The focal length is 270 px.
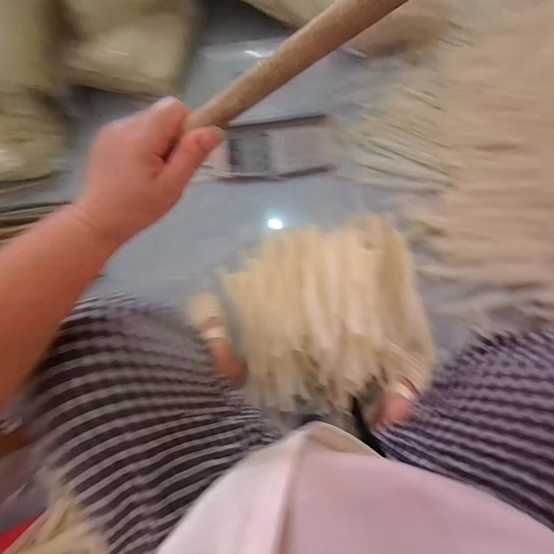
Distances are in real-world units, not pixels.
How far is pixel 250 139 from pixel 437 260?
0.59 metres

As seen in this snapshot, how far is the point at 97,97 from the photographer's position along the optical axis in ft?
2.68

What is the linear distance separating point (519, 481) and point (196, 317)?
0.59 m

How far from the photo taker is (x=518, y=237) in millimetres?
671

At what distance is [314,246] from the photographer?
2.092 feet

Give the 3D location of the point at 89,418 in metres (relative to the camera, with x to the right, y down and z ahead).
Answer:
(-0.159, 0.121, 0.231)

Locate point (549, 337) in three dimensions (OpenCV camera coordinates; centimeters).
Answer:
(28.0, 6.2, 27.9)

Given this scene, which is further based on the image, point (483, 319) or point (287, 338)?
point (483, 319)

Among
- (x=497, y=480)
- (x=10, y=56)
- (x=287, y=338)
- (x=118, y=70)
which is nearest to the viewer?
(x=497, y=480)

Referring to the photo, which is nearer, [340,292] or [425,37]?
[340,292]

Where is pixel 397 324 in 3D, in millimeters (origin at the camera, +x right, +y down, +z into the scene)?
(276, 109, 621)

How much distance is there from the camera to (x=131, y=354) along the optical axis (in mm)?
251

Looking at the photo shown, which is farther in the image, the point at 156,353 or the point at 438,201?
the point at 438,201

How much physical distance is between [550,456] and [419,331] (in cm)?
42.3

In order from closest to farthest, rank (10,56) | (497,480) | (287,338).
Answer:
(497,480) → (287,338) → (10,56)

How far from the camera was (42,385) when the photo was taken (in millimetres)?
221

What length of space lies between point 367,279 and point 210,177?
1.636 ft

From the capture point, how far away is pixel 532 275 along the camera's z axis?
66.5cm

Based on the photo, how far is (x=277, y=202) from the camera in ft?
2.55

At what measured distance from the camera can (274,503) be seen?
0.16m

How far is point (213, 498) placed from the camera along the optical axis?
0.541 ft

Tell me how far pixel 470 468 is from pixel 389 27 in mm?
1067

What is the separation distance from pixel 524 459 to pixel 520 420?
3.2cm
